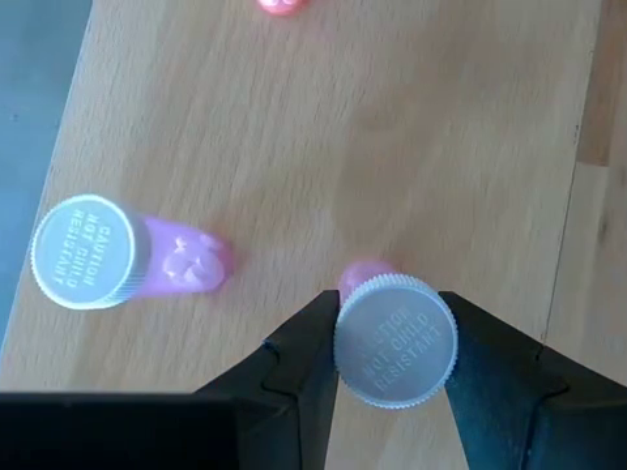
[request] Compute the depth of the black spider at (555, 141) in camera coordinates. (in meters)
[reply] No black spider in view, so I can't say.
[request] The pink bottle at (392, 336) is how far from the camera (meters)?
[reply] approximately 0.085 m
